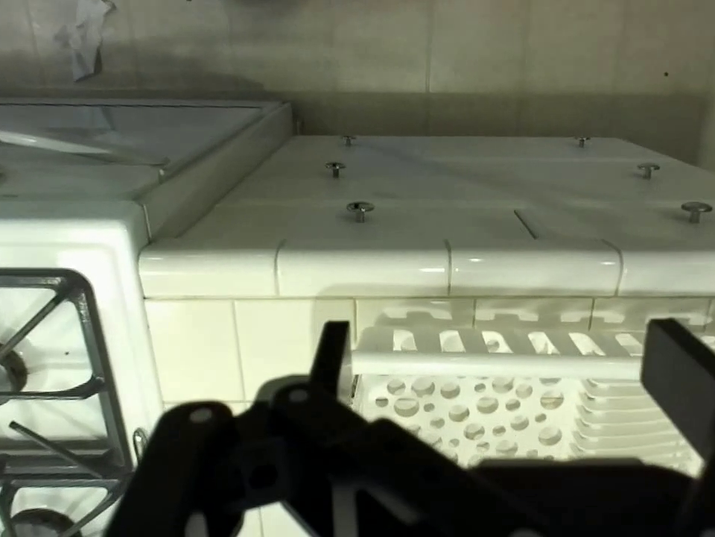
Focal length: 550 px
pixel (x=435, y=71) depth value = 1.26 m
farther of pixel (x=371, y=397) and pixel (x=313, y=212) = pixel (x=313, y=212)
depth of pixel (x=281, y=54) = 1.27 m
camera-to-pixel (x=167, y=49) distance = 1.29 m
